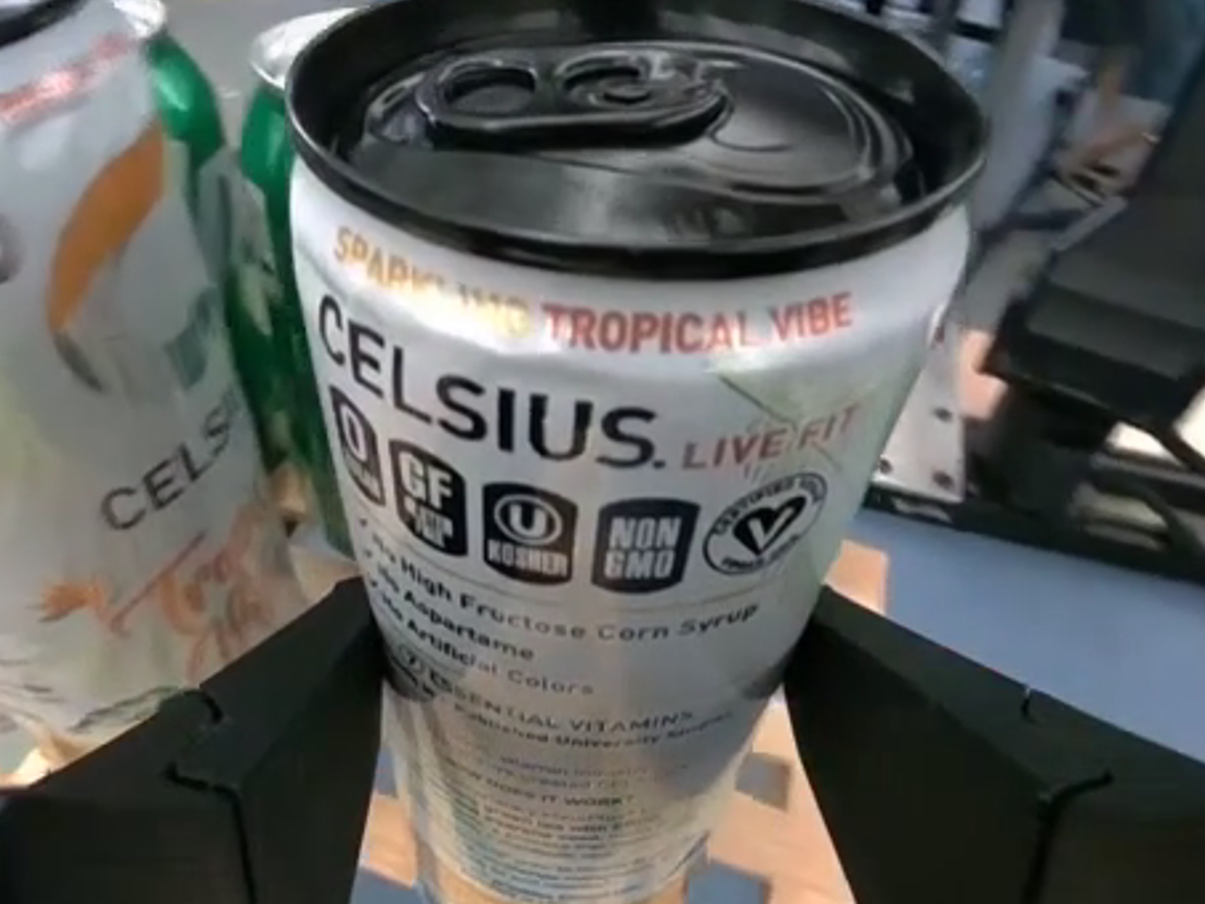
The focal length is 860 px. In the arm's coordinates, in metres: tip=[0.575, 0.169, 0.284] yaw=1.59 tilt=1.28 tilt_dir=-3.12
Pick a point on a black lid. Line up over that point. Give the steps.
Black lid: pixel (653, 131)
Spot straight below the gripper: (584, 622)
Gap right in the picture ≈ 0.004 m
Gap up in the picture ≈ 0.001 m
Picture right, in the arm's axes = (cos(yaw), sin(yaw)) = (cos(1.59), sin(1.59)) = (-0.019, 1.000)
Picture up, in the arm's axes = (-sin(yaw), cos(yaw)) = (-1.000, -0.019)
Move = gap right × picture right + gap up × picture up = 0.004 × (-0.019, 1.000) + 0.001 × (-1.000, -0.019) = (-0.001, 0.004) m
Goal = tip + move = (0.575, 0.169) + (-0.001, 0.004) = (0.574, 0.173) m
Length of the move = √((-0.001)² + 0.004²) = 0.004 m
Lined up already (within 0.02 m)? 0.004 < 0.02, so yes
